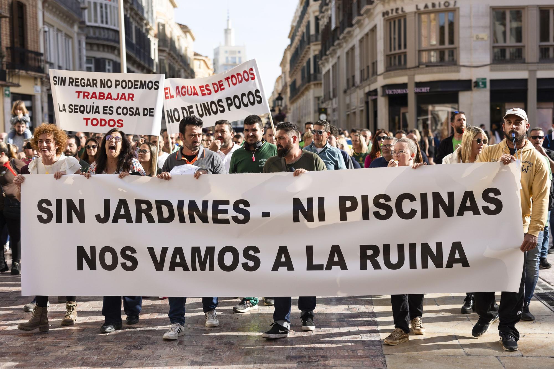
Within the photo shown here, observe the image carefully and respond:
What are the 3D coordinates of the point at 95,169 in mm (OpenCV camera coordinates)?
(-1731, -143, 6141)

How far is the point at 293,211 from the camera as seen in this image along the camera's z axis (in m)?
5.64

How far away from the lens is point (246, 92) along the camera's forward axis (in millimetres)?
8789

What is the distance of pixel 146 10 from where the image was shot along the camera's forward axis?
58.5 metres

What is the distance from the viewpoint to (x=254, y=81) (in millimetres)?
8742

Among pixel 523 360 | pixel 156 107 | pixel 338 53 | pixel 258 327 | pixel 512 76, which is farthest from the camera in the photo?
pixel 338 53

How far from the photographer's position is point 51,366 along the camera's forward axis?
5.09 m

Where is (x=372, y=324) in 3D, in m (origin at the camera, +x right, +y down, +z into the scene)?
(0.92, 1.35, 6.20)

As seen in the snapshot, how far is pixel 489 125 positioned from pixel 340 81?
1691 centimetres

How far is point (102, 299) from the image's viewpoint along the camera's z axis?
7.51 m

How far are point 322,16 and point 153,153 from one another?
48.4 m

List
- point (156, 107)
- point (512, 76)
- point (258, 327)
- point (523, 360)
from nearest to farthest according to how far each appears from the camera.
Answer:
point (523, 360) < point (258, 327) < point (156, 107) < point (512, 76)

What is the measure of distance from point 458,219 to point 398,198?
1.74 ft

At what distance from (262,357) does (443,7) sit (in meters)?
24.5

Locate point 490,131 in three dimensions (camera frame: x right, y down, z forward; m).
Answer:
(8.93, -2.24, 26.88)

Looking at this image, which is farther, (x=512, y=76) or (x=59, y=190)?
(x=512, y=76)

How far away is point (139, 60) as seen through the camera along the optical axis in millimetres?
50438

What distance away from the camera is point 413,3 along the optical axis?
91.1 ft

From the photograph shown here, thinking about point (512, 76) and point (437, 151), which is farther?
point (512, 76)

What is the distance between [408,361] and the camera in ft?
16.7

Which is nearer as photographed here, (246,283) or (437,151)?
(246,283)

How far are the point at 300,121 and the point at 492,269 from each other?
71921mm

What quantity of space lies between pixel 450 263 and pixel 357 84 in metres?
31.8
